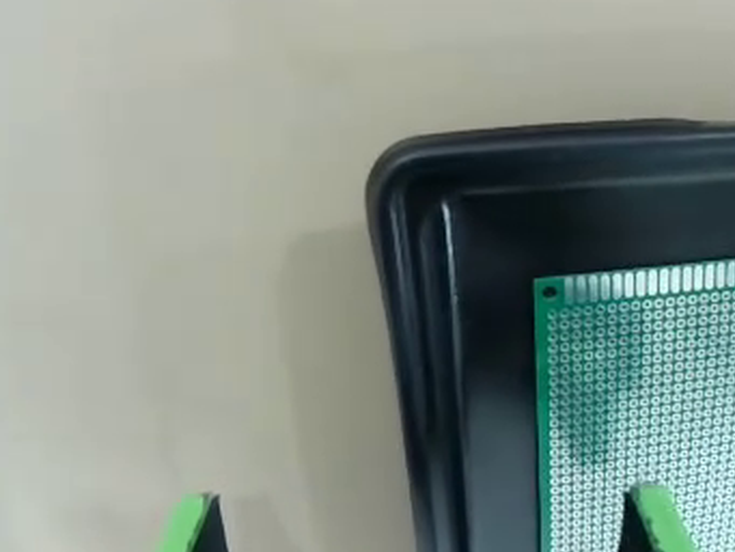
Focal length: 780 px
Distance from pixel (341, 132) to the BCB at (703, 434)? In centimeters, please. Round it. 10 centimeters
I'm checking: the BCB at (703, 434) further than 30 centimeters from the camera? no
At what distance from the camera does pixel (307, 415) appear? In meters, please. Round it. 0.16 meters
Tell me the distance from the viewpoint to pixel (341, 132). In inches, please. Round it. 6 inches
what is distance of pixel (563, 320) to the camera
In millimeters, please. 153 millimeters
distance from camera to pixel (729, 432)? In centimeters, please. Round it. 16 centimeters
